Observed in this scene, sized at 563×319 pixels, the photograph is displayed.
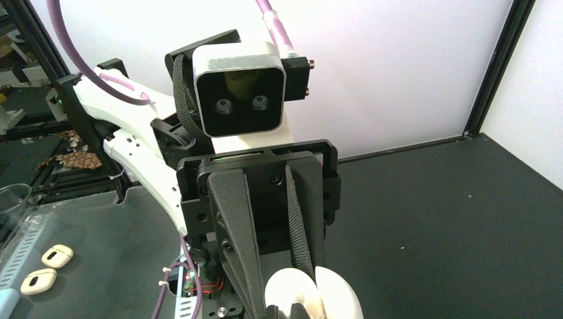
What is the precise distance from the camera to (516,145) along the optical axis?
0.744 meters

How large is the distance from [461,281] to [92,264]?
0.704 metres

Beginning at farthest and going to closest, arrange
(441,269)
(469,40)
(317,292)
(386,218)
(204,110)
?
(469,40), (386,218), (441,269), (204,110), (317,292)

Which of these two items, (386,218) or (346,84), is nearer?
(386,218)

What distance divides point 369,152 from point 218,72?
79.7cm

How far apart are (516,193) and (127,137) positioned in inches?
31.43

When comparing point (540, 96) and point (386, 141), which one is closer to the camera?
point (540, 96)

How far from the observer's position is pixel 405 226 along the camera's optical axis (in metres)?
0.597

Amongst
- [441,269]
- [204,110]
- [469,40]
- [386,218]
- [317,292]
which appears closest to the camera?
[317,292]

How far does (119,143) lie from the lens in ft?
1.416

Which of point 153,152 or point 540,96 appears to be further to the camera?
point 540,96

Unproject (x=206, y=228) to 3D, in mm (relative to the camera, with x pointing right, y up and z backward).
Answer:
(-43, -41, -171)

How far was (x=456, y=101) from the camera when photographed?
2.650ft

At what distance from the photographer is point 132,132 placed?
0.411 m

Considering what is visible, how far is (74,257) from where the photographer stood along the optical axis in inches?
23.60

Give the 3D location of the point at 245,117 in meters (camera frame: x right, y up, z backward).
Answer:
(-0.017, 0.022, -0.147)

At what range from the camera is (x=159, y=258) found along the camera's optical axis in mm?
580

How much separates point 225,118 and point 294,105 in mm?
586

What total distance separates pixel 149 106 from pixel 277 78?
10.29 inches

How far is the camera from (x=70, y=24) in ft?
1.710

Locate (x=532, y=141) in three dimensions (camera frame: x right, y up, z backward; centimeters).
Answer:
(62.4, 4.7, -69.9)

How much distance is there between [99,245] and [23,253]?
0.166m

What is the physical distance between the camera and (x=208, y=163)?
16.5 cm
